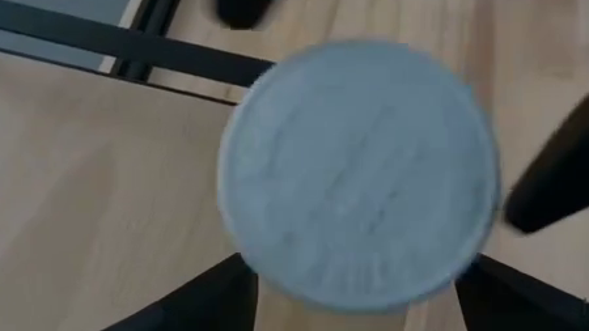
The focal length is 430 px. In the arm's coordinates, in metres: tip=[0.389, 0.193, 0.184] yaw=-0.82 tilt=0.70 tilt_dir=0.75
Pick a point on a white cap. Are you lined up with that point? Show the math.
White cap: at (357, 179)
Where the gripper would land if lowered straight down: (366, 272)
Offset right in the picture ≈ -0.006 m
Offset up in the picture ≈ 0.005 m
Picture right, in the arm's axes = (cos(yaw), sin(yaw)) = (cos(-0.82), sin(-0.82)) = (0.682, -0.731)
Picture up, in the arm's axes = (-sin(yaw), cos(yaw)) = (0.731, 0.682)
Move = offset right * picture right + offset up * picture up = -0.006 * (0.682, -0.731) + 0.005 * (0.731, 0.682) = (0.000, 0.008) m
Goal = tip + move = (0.389, 0.193) + (0.000, 0.008) = (0.389, 0.201) m
Distance to move = sqrt(0.000^2 + 0.008^2) = 0.008 m
Lined up (within 0.02 m)? 0.008 < 0.02, so yes
